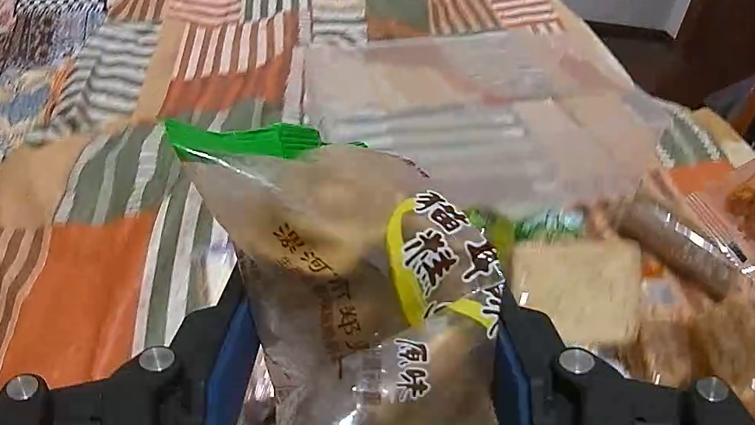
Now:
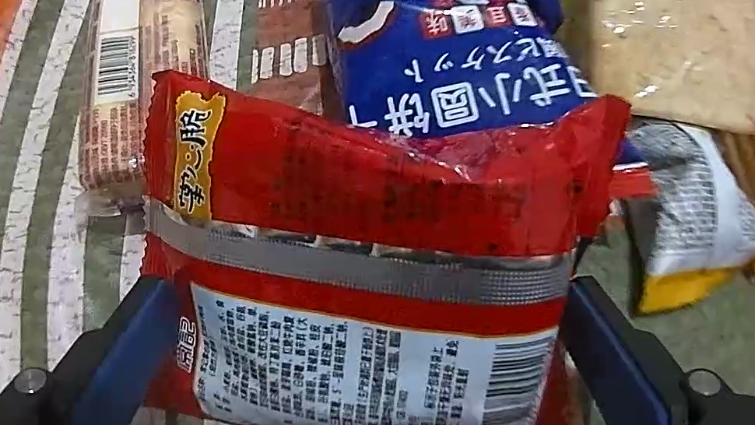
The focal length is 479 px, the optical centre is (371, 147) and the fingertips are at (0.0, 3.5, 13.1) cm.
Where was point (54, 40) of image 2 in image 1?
[170, 303]
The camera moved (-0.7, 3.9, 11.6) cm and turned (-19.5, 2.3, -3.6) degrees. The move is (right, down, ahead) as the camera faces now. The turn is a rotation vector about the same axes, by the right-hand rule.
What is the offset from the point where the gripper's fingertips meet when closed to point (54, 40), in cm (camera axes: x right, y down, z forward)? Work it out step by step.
Match in image 1: (170, 303)
Lens distortion: too large to triangulate
Depth by eye ~ 16.3 cm
Right of the camera ~ -13.1 cm
Down from the camera ~ -4.4 cm
Offset = (right, down, depth) - fingertips = (-13.1, -4.4, 16.3) - (0.0, 3.5, 13.1) = (-13.1, -7.9, 3.2) cm
Between the fingers? no
